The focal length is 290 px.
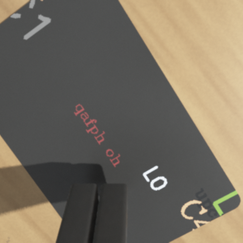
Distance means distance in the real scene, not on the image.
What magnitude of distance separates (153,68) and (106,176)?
0.04 m

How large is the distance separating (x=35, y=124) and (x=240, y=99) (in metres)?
0.06

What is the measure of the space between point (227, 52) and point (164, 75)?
1.9 cm

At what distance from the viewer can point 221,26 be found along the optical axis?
8.0 centimetres

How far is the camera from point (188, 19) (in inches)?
3.18

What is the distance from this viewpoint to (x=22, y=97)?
91 millimetres

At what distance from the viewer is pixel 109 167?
9.2cm

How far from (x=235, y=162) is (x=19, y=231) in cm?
7.6

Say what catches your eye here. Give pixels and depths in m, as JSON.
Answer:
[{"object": "card", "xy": [97, 115], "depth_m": 0.089}]

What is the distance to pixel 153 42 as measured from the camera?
8.3 centimetres

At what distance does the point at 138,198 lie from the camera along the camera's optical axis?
0.307 ft

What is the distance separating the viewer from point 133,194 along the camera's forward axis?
3.68 inches

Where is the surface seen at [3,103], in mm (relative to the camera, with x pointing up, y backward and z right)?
(6, -92, -37)

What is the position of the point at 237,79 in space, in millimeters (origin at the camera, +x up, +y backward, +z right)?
(12, -83, 34)

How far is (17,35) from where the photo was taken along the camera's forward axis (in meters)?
0.09
